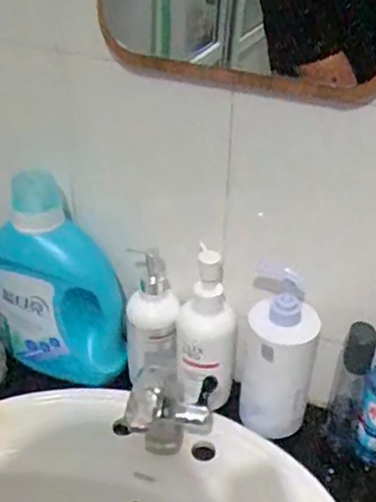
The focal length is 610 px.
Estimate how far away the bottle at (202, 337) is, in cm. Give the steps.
Edge pixels: (208, 248), (208, 407)
Physical size ≈ 19.1 cm
Apparent size = 407 − 248 = 159 px
Distance = focal length × physical size ÷ apparent size = 610 × 19.1 ÷ 159 = 73.3 cm
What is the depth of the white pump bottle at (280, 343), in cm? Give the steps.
Edge pixels: (293, 270), (263, 436)
Physical size ≈ 20.3 cm
Apparent size = √((293 − 263)² + (436 − 270)²) = 169 px
Distance = focal length × physical size ÷ apparent size = 610 × 20.3 ÷ 169 = 73.3 cm
